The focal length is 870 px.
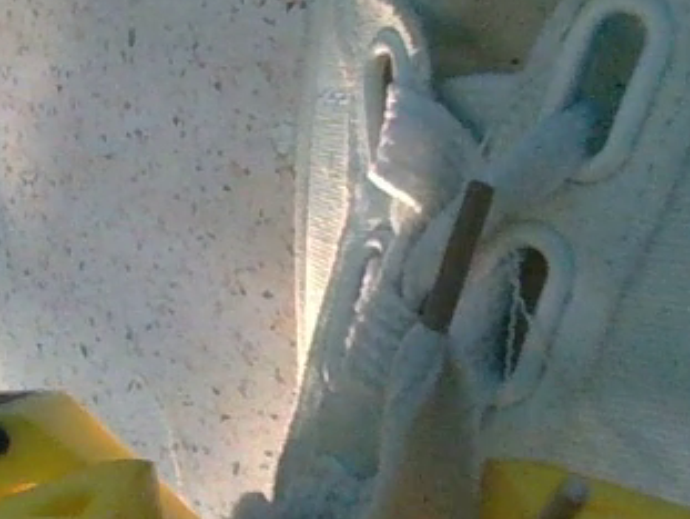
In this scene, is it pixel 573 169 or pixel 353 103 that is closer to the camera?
pixel 573 169

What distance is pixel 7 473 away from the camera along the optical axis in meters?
0.116

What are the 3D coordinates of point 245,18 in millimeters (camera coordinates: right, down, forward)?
(-25, -61, 213)

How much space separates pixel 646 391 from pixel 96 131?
7.74 inches

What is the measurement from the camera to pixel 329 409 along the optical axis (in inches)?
4.80

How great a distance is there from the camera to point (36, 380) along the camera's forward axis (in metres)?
0.309

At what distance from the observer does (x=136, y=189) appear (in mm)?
253

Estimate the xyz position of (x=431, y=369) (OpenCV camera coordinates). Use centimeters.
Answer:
(1.0, 1.3, 10.4)

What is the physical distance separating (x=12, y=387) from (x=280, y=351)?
145 millimetres

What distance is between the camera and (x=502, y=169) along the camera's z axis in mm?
111

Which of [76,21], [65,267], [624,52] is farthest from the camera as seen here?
[65,267]

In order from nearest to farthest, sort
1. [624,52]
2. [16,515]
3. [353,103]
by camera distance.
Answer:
[16,515], [624,52], [353,103]

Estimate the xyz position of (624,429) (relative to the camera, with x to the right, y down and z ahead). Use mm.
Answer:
(34, 21, 110)

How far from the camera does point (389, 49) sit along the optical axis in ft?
0.422

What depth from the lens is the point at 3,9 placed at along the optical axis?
0.929 feet

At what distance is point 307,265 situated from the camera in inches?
6.08

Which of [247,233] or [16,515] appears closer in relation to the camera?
[16,515]

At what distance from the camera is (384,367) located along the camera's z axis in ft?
0.374

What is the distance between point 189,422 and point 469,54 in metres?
0.166

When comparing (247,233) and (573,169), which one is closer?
(573,169)

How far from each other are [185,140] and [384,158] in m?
0.124

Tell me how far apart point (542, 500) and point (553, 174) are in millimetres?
43

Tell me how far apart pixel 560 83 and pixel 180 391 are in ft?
0.579
